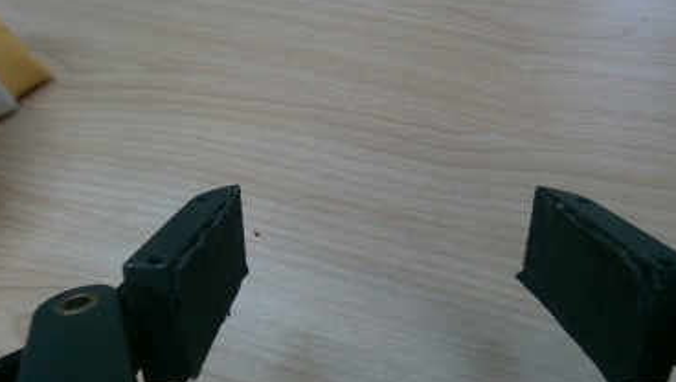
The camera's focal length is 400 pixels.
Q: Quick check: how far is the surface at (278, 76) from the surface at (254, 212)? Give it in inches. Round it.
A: Around 3 in
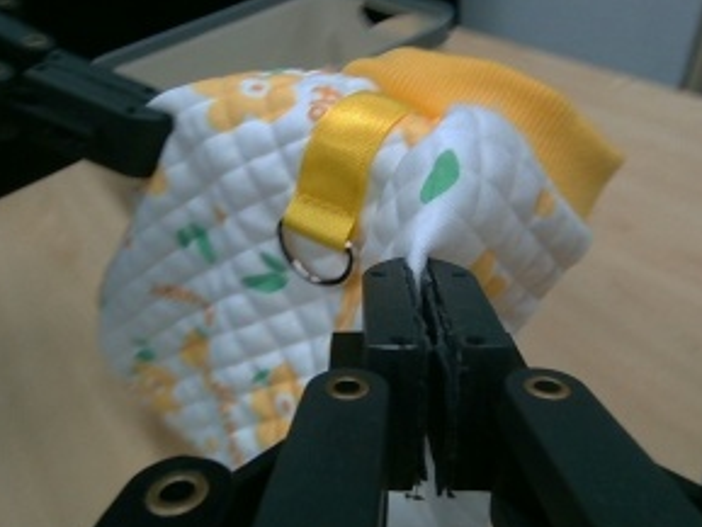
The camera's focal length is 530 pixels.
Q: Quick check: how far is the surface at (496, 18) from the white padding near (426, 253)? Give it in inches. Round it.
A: Around 62 in
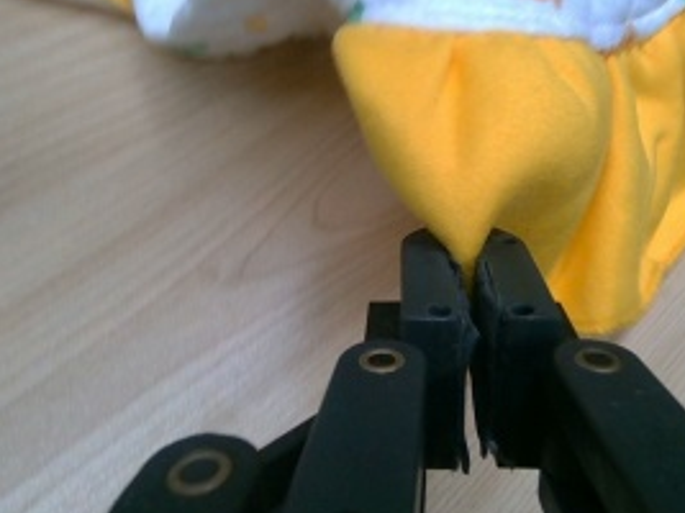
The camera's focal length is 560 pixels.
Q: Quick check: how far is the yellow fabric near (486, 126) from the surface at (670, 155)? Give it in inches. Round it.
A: Around 4 in
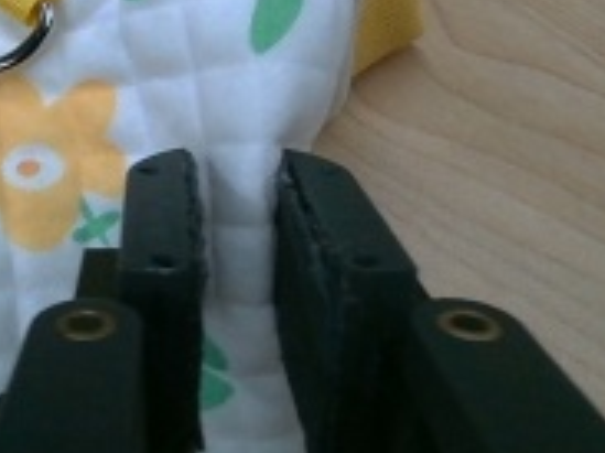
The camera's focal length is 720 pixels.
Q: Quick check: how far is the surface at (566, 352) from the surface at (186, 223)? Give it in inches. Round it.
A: Around 3 in
